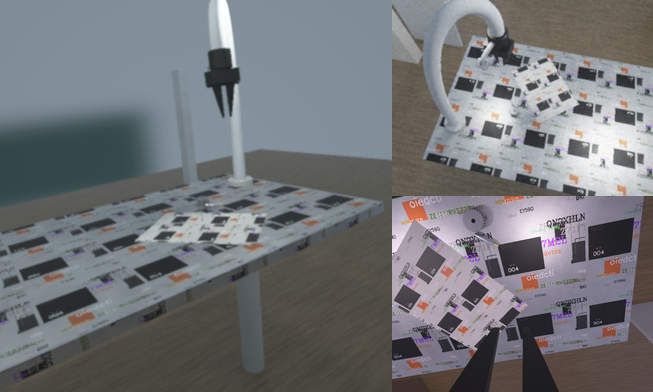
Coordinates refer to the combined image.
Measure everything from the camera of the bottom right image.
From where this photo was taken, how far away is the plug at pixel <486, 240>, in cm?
34.5

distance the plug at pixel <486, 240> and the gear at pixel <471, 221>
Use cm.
4.3

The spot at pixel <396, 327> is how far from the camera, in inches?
17.6

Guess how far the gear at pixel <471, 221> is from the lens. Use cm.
31.8

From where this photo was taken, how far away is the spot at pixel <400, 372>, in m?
0.523

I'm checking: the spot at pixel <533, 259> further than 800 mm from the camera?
no

